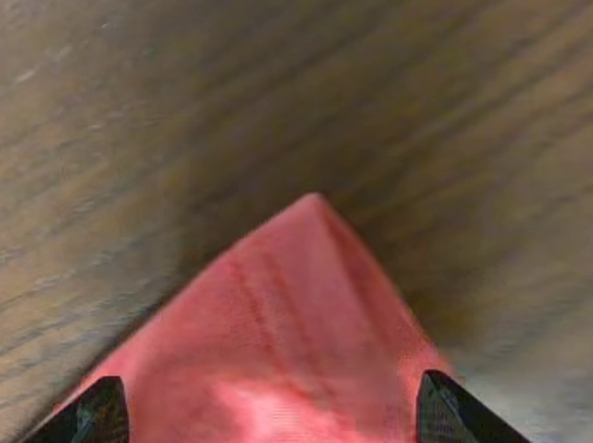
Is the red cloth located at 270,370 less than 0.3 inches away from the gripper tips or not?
nope
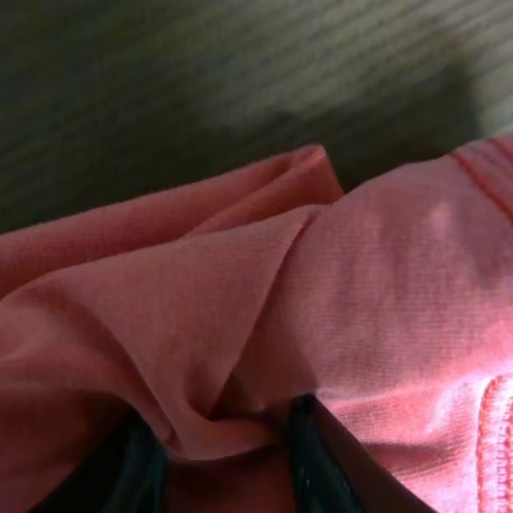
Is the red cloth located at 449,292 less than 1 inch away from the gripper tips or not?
nope
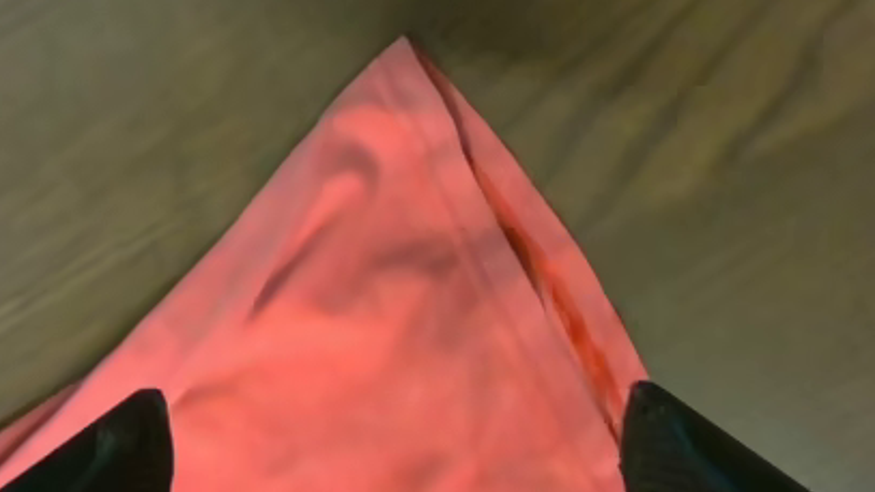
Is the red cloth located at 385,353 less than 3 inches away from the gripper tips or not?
nope
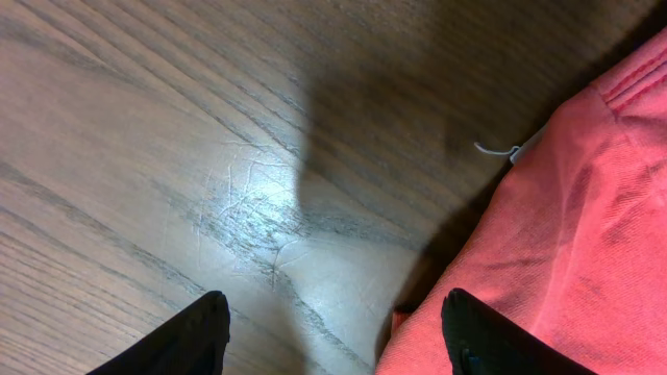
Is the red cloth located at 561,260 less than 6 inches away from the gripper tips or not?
yep
